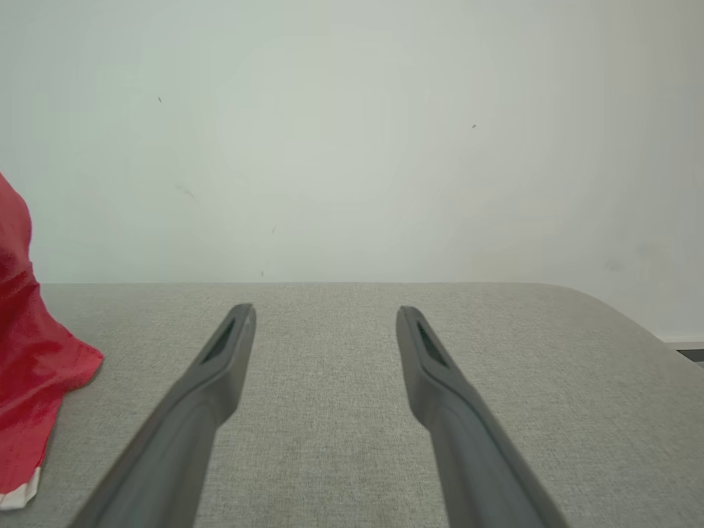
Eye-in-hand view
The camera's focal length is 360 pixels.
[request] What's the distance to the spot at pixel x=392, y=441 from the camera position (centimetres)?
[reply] Somewhere near 22.9 cm.
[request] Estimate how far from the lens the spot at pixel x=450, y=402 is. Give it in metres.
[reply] Its depth is about 0.074 m.
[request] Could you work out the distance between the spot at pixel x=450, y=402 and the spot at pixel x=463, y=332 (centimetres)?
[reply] Straight line: 29.4 cm.
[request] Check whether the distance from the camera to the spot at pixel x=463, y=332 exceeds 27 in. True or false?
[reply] False
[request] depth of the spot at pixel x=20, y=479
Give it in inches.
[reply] About 7.0 in from the camera.
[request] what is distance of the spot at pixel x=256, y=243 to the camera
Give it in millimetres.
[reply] It's 694 mm away.
